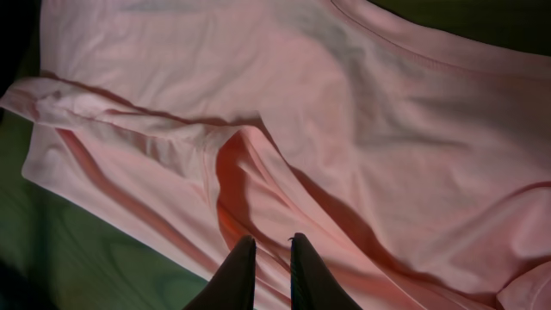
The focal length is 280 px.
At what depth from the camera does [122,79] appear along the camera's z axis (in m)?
0.307

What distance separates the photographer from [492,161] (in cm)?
15.9

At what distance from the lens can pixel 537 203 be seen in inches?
5.91

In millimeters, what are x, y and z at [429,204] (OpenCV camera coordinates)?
(98, 32, 175)

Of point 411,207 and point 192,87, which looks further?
point 192,87

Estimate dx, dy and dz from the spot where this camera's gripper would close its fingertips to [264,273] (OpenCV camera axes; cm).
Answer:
(-0.7, 6.6, 13.9)

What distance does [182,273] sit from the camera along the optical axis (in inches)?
11.15

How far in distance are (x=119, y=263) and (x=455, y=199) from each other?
35.4 centimetres

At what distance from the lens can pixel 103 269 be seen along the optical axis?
348mm

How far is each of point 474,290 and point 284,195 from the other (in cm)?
13.4

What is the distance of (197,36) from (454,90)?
0.210m

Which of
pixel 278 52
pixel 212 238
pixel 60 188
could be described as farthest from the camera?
pixel 60 188

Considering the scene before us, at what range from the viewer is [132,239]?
1.044 feet

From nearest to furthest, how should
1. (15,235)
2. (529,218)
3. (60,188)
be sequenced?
(529,218)
(60,188)
(15,235)

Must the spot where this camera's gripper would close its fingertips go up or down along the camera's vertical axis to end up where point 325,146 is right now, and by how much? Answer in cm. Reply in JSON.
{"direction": "up", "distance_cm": 4.0}

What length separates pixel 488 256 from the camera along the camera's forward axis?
16.1 cm

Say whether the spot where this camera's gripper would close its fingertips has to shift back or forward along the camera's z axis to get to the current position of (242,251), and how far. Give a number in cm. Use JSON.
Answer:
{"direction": "back", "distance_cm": 1.7}

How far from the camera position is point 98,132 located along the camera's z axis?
320 mm

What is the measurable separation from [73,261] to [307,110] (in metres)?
0.391

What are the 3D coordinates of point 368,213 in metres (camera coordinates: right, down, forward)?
(0.066, 0.042, 0.192)

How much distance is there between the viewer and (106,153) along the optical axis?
0.324 metres

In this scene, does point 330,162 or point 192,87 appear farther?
point 192,87

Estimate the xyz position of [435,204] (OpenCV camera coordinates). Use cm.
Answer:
(10.1, 3.2, 17.3)

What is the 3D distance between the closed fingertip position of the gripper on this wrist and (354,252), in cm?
12.0

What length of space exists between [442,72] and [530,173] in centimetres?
7.3

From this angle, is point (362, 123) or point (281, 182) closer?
point (362, 123)

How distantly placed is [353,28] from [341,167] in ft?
0.316
